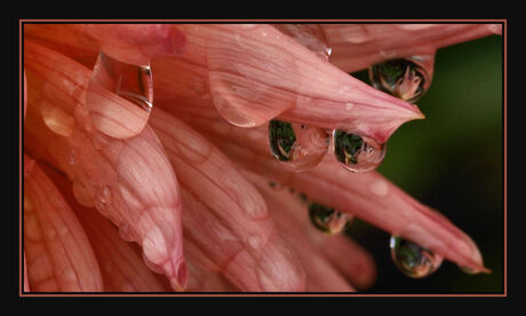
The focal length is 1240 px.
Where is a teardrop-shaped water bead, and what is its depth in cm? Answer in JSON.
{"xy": [119, 96], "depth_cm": 6.9}
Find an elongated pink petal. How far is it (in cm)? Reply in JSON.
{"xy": [348, 192], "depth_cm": 8.2}
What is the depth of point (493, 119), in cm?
11.0
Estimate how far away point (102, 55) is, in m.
0.068
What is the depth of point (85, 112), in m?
0.069
